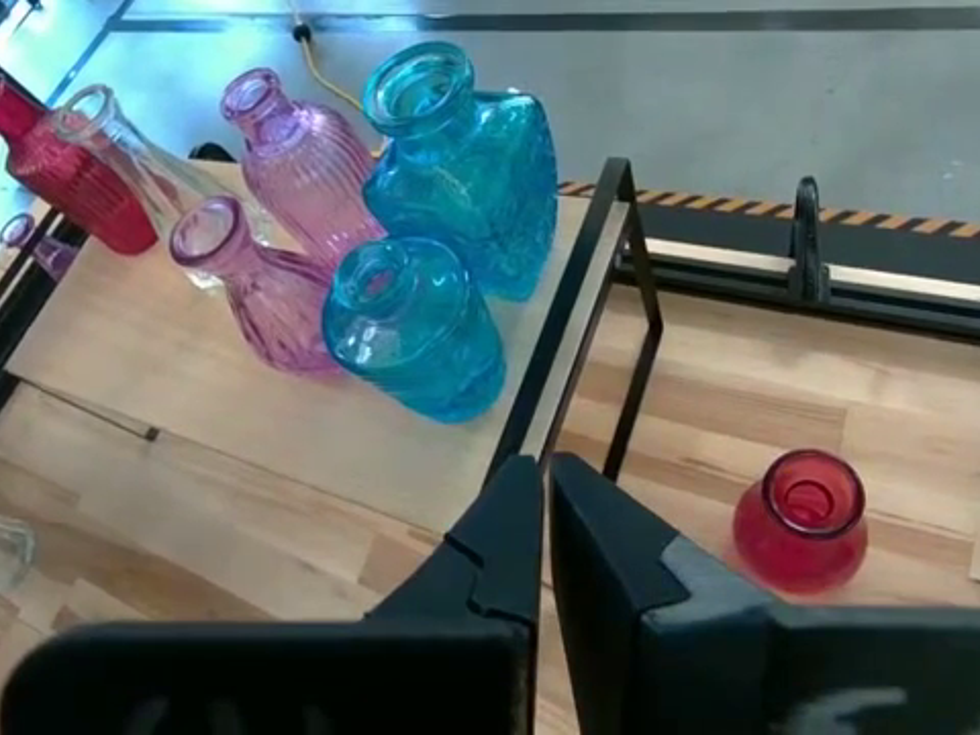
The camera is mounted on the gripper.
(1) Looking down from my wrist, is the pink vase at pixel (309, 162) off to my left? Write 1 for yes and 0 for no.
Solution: 1
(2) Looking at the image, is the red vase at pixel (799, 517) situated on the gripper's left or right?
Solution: Right.
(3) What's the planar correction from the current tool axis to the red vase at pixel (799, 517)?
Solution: 14.4 centimeters to the right / 12.4 centimeters down.
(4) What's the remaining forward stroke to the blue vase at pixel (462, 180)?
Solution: 18.4 centimeters.
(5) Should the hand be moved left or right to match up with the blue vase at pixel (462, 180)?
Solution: Left.
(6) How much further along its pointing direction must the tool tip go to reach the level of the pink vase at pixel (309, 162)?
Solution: 23.2 centimeters.
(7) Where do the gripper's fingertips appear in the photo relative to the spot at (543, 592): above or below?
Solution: Above.
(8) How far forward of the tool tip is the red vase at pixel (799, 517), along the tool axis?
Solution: 17.9 centimeters.
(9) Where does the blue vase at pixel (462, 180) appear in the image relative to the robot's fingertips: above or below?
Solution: Above.
